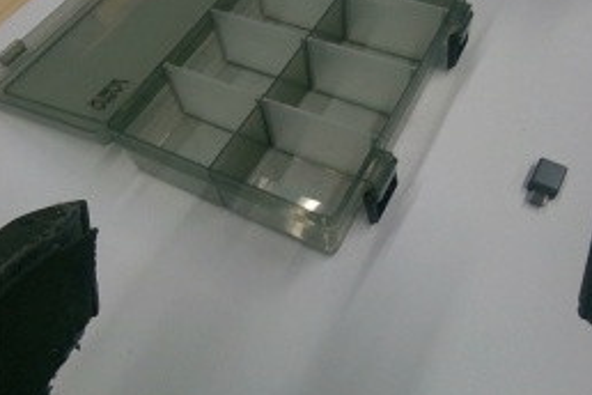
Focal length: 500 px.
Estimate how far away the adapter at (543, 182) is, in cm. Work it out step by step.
Actual size ~ 2.6 cm
Edges: (534, 206), (552, 161)
Size in the image = sqrt((552 - 534)**2 + (206 - 161)**2) = 48 px
Depth = focal length * actual size / size in the image = 500 * 2.6 / 48 = 27.1 cm
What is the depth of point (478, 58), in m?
0.311
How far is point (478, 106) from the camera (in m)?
0.290
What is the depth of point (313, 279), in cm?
24.3
